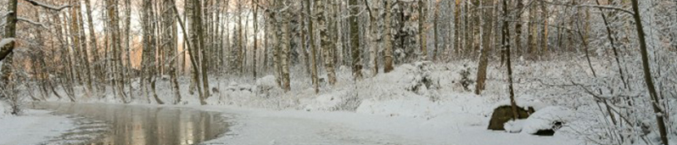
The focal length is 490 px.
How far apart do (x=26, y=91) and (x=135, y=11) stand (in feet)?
45.6

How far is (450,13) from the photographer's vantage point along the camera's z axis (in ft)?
127

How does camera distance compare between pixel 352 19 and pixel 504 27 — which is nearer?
pixel 504 27

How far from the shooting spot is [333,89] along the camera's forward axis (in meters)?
16.2

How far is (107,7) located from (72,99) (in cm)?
856

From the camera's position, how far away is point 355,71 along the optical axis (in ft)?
54.1

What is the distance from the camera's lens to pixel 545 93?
8268 mm

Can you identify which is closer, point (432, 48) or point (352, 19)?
point (352, 19)

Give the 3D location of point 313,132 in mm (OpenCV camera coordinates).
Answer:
(-452, 1069, 8665)

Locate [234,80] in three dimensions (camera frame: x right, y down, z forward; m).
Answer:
(-5.68, 0.46, 26.37)

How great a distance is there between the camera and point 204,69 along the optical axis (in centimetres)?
1964

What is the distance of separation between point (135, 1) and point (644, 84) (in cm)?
3209

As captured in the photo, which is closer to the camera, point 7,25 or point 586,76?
point 586,76

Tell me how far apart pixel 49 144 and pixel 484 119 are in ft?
23.8

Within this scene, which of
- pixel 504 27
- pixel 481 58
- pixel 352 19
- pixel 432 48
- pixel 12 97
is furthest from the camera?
pixel 432 48

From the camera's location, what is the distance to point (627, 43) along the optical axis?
17.8ft

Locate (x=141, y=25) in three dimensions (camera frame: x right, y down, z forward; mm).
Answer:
(-11615, -2797, 28180)

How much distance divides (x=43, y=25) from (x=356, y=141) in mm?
5286

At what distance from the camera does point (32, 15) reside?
2792 centimetres

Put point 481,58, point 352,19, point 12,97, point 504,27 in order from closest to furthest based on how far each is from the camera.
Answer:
point 504,27 → point 481,58 → point 12,97 → point 352,19

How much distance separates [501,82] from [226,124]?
6.90m

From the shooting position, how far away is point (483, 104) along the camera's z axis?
1011cm

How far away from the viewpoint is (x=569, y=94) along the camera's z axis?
16.7 feet
